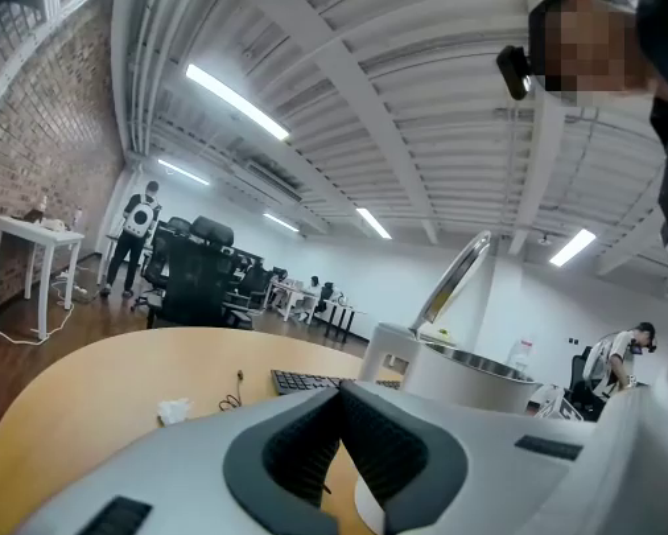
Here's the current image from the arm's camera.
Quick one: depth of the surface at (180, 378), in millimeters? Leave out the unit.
280
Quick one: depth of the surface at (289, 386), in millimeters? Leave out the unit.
373
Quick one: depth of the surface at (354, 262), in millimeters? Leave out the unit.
4794
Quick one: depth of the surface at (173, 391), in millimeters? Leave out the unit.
240
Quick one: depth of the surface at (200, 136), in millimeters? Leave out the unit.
2843
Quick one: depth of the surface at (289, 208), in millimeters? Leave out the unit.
4583
